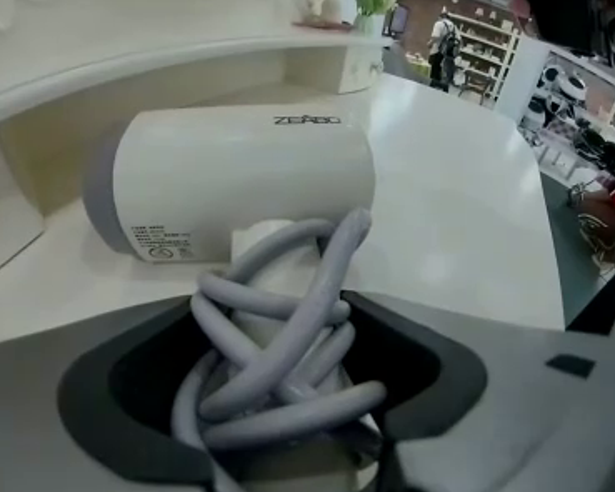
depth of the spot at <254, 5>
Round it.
approx. 0.22 metres
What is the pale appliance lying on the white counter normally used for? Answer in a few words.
drying hair
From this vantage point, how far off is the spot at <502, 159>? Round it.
approx. 0.27 metres
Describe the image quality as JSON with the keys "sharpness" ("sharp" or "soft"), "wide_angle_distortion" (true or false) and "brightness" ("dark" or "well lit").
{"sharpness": "soft", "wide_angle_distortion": true, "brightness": "well lit"}
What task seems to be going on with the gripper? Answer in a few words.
gripping a hair dryer with its cord wrapped around the handle
